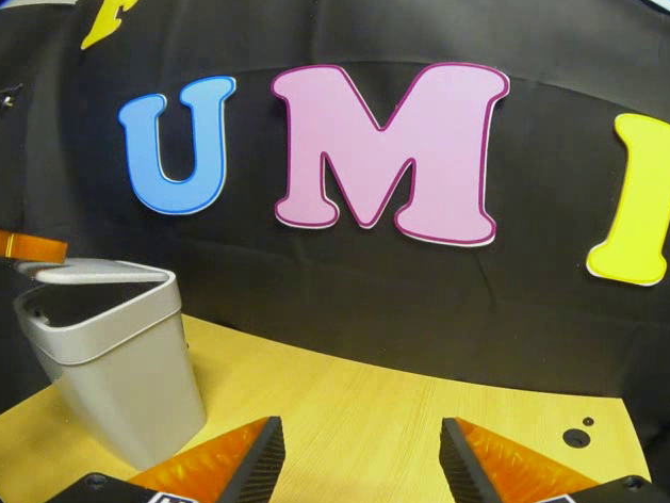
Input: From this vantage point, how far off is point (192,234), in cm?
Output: 67.1 cm
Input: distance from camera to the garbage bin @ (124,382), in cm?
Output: 32.6 cm
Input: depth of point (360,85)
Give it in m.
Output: 0.447 m
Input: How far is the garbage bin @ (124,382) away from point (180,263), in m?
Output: 0.431 m
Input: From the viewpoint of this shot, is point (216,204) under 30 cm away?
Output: no
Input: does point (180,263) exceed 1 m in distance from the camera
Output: no
